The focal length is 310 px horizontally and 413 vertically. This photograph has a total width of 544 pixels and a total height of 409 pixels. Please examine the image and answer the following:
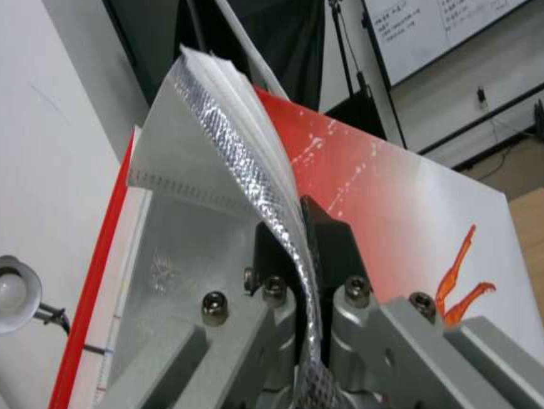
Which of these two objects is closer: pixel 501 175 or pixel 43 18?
pixel 43 18

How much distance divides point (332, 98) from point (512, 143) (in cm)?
146.8

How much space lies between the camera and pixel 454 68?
2.382 meters

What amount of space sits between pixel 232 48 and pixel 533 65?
95.82 inches

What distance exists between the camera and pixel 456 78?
2.397 m

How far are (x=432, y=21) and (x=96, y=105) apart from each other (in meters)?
2.151

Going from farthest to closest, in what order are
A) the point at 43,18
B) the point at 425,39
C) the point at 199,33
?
the point at 425,39, the point at 199,33, the point at 43,18

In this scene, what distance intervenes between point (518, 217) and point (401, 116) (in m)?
2.165

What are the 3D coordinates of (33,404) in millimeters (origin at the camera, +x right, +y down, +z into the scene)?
(-928, 582, 1177)

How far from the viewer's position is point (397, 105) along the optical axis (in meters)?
2.528

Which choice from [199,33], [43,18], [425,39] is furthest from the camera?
[425,39]

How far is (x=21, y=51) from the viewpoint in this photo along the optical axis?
2.616 ft

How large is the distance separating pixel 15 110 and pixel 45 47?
0.186 m

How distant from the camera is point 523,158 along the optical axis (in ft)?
7.290

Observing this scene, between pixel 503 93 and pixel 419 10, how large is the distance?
92.5 cm

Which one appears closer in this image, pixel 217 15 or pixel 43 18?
pixel 43 18

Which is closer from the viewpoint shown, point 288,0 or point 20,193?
point 20,193

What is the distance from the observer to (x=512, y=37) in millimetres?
2260

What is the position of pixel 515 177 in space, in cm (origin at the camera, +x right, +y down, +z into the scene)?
(168.3, -14.1, 207.3)

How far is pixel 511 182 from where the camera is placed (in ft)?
6.737

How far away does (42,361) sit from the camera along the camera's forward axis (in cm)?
108.7

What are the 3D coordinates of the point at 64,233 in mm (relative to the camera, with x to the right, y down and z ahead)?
(-631, 67, 919)

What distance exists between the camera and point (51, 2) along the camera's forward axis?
0.772 meters
